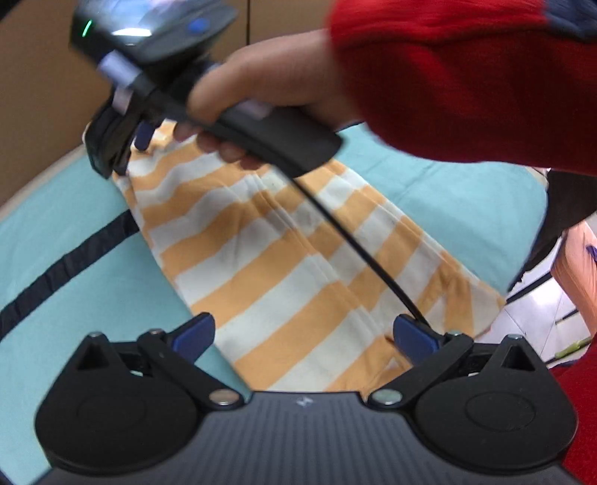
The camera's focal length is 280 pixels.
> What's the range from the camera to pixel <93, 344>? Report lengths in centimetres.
It's 7.1cm away.
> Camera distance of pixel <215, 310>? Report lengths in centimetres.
Depth: 17.9cm.
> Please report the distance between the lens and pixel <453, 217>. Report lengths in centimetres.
26.2cm, roughly.
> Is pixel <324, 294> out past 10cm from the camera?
yes
